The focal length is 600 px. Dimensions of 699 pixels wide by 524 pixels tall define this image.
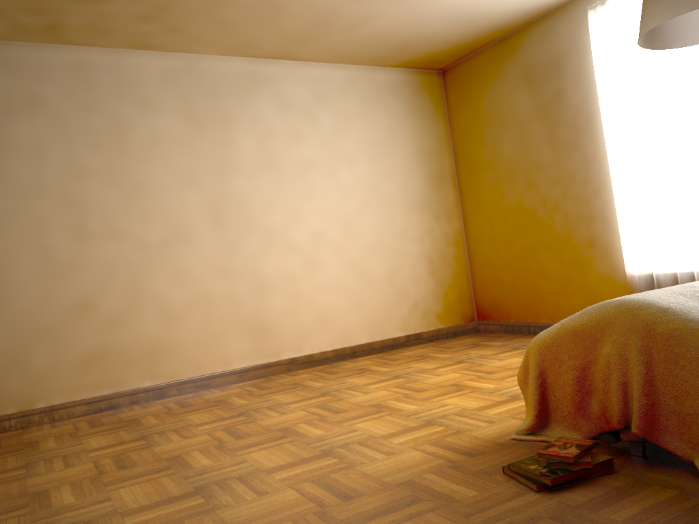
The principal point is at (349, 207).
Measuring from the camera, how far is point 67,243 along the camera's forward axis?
397cm

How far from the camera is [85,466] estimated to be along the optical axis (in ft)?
8.74

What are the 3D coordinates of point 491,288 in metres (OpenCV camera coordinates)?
(1.26, 0.71, 5.33)

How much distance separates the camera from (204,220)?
4.43 m

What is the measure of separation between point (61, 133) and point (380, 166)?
2.52 metres

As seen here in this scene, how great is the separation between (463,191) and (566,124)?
1286 millimetres

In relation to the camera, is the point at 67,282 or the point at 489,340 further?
the point at 489,340

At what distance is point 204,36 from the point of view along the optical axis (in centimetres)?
428

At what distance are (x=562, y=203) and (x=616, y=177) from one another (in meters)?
0.57

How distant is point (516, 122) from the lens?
4961mm

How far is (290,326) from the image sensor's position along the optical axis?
464 centimetres

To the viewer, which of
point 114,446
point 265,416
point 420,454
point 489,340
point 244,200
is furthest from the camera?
point 489,340

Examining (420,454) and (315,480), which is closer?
(315,480)

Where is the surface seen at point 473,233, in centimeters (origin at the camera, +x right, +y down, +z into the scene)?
(113, 23, 550)

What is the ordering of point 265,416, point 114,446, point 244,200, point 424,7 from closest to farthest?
point 114,446 → point 265,416 → point 424,7 → point 244,200

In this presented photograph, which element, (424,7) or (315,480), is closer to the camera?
(315,480)

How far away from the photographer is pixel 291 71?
4966 millimetres

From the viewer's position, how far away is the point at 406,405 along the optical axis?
305 centimetres

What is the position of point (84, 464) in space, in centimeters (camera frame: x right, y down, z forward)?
(-119, 115, 270)

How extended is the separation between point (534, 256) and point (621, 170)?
112cm

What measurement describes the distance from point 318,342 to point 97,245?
179 centimetres

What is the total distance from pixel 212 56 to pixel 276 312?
2028 mm

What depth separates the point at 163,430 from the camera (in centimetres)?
317
